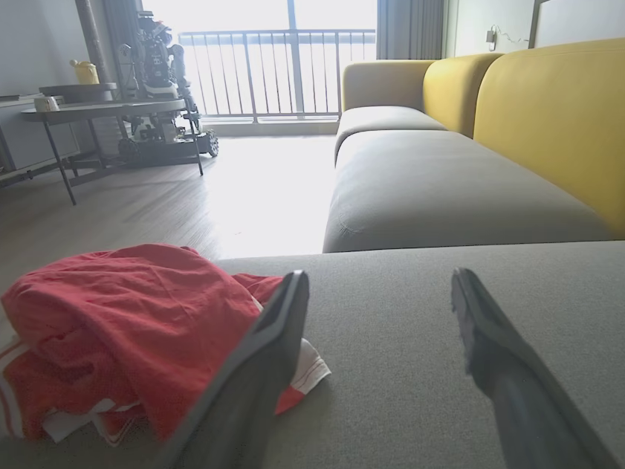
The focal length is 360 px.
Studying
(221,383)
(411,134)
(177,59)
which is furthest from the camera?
(177,59)

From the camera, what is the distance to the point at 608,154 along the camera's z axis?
67.3cm

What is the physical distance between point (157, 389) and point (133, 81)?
9.804ft

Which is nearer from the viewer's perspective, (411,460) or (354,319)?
(411,460)

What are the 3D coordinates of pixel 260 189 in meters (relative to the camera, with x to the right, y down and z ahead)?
(-0.287, -0.253, 2.171)

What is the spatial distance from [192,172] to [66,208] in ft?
2.627

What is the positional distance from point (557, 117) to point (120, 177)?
100.03 inches

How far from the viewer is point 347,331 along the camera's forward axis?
33.2 cm

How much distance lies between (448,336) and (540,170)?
0.874 meters

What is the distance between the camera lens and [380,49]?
138.95 inches

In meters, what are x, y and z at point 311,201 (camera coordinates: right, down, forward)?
(0.001, -0.172, 1.919)

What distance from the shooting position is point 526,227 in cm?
63.0

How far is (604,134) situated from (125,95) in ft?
9.686

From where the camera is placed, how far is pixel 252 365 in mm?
75

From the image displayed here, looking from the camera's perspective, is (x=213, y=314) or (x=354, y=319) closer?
(x=213, y=314)

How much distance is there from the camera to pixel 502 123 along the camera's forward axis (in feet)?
4.053

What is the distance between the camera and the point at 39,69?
2825 mm

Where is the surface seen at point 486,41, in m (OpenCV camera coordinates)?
(1.058, -1.196, 2.111)

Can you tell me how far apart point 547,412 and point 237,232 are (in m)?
1.586

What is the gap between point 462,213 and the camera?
0.657 m

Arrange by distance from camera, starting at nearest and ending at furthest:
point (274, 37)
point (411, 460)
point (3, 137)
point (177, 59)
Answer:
point (411, 460), point (3, 137), point (177, 59), point (274, 37)

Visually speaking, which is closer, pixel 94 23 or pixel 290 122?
pixel 94 23

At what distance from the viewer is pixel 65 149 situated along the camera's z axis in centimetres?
257.3
